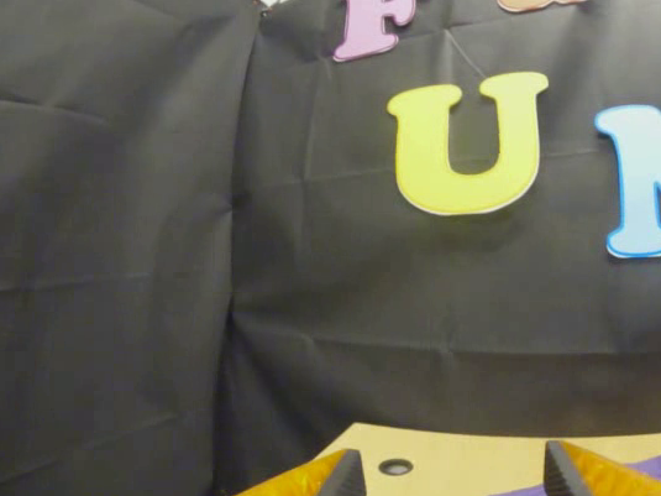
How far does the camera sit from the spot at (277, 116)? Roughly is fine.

about 117 cm

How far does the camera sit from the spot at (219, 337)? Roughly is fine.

about 113 cm

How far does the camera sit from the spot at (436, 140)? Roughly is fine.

about 83 cm

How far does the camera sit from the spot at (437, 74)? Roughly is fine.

about 88 cm

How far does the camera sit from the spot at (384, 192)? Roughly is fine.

about 90 cm

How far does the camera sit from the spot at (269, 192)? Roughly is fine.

about 113 cm

